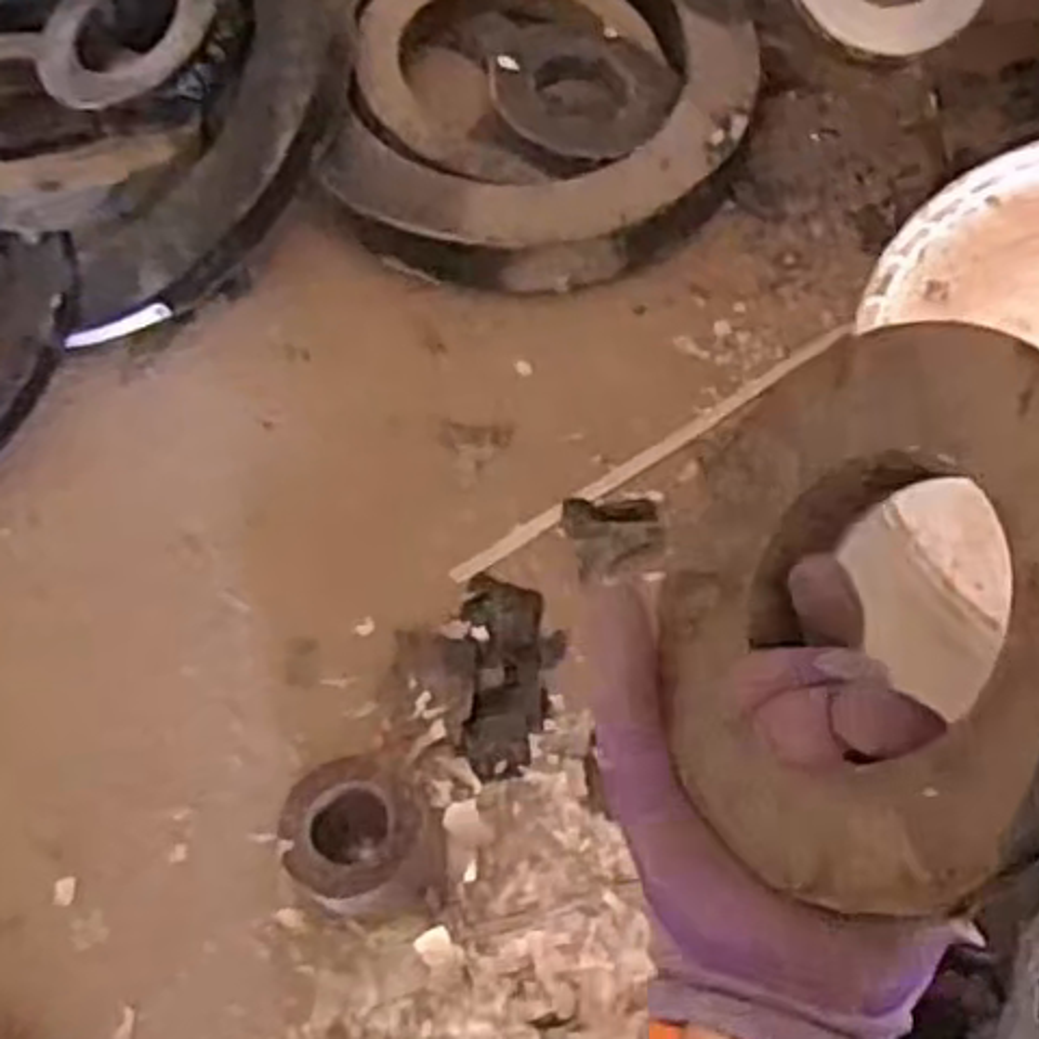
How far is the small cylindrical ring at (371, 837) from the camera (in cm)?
80.5
